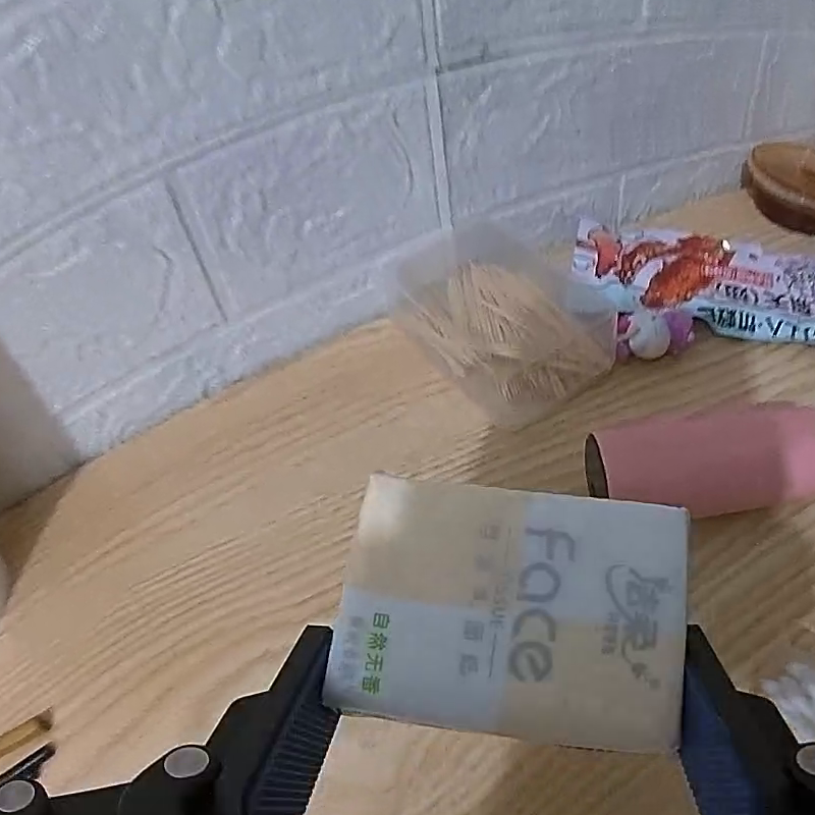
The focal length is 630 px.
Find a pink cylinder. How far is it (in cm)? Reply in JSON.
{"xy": [714, 464], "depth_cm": 19.9}
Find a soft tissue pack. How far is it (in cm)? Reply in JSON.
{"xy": [515, 601], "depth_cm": 10.3}
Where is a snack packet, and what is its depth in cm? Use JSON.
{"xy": [729, 285], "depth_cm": 27.6}
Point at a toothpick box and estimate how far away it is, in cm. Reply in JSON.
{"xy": [505, 326], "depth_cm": 25.8}
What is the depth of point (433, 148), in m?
0.229
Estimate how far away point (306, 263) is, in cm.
23.8
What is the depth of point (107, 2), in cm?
12.0
